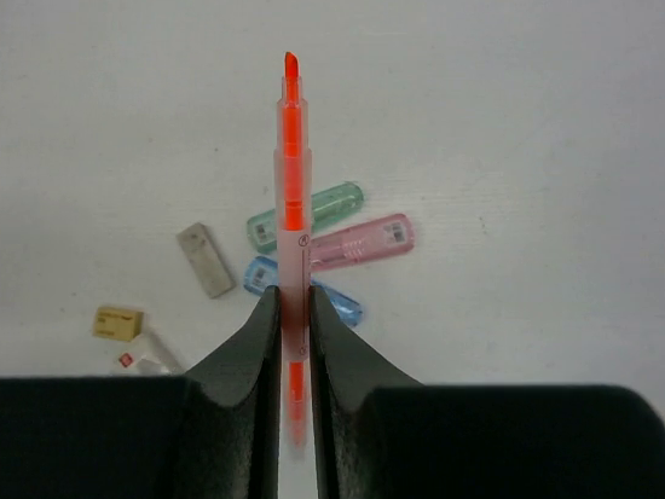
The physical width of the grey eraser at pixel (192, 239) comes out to 2.1 centimeters.
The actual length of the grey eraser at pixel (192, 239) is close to 5.4 centimeters.
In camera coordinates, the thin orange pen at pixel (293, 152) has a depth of 12.4 centimeters.
